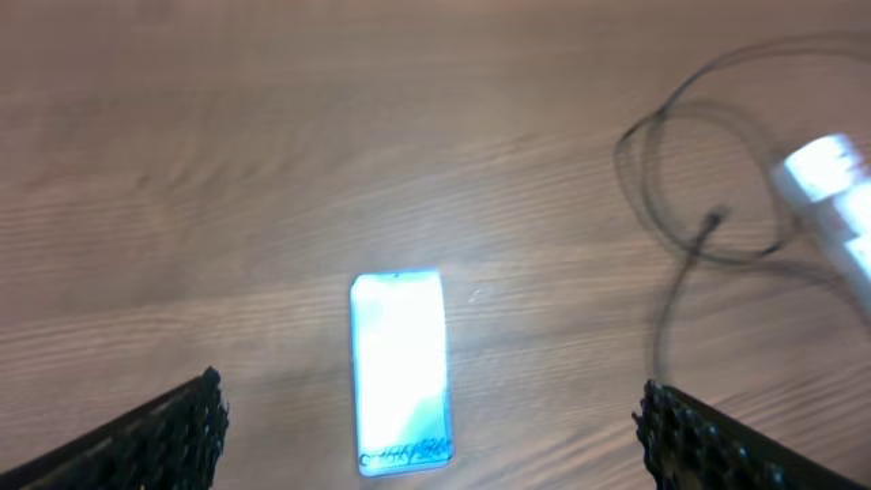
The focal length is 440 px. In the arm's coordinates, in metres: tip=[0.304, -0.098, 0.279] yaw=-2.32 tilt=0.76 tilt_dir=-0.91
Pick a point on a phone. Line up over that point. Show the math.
Phone: at (398, 304)
Where the gripper would land: (379, 385)
Gap right in the picture ≈ 0.012 m
Gap up in the picture ≈ 0.067 m
Picture right, in the arm's axes = (cos(yaw), sin(yaw)) = (cos(-2.32), sin(-2.32)) = (-0.681, -0.732)
Picture up, in the arm's axes = (-sin(yaw), cos(yaw)) = (0.732, -0.681)
Move = gap right × picture right + gap up × picture up = 0.012 × (-0.681, -0.732) + 0.067 × (0.732, -0.681) = (0.041, -0.054) m
New position = tip + move = (0.304, -0.098) + (0.041, -0.054) = (0.345, -0.152) m
Length of the move = √(0.041² + (-0.054)²) = 0.068 m
Lined up before the move (within 0.02 m)? 0.068 ≥ 0.02, so no
